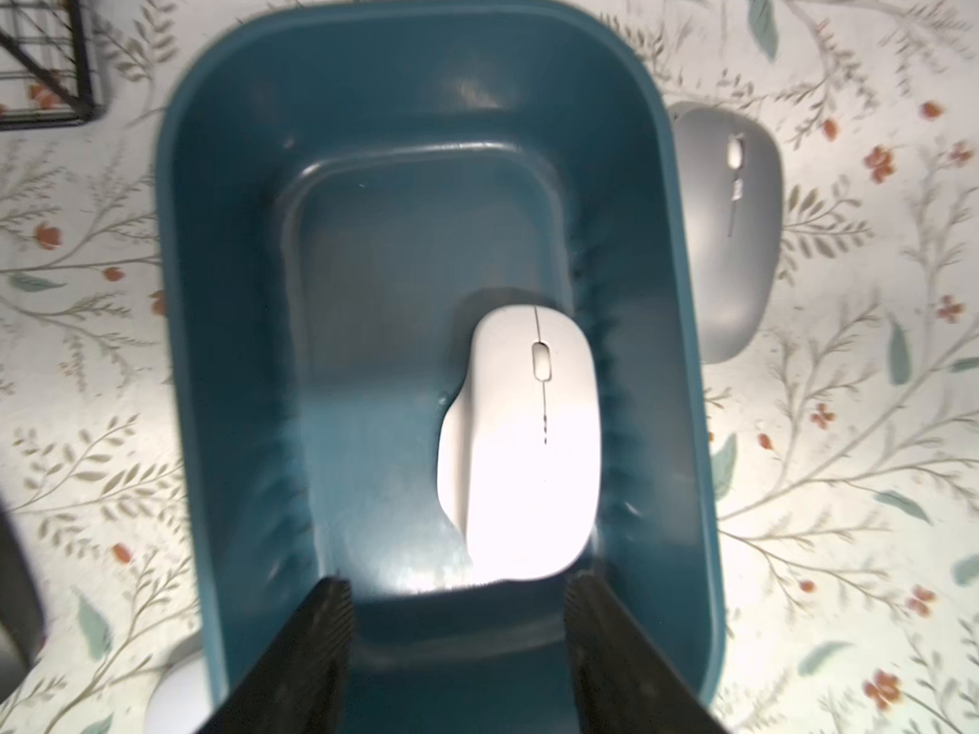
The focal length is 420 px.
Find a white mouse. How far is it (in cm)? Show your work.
Location: (517, 453)
Edges: (439, 443), (600, 443)
Size in pixels = 600 - 439 = 161 px
Actual size ≈ 6.6 cm
Depth = focal length * actual size / size in pixels = 420 * 6.6 / 161 = 17.2 cm
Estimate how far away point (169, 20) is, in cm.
18.8
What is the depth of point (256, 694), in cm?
6.2
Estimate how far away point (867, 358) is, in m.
0.209
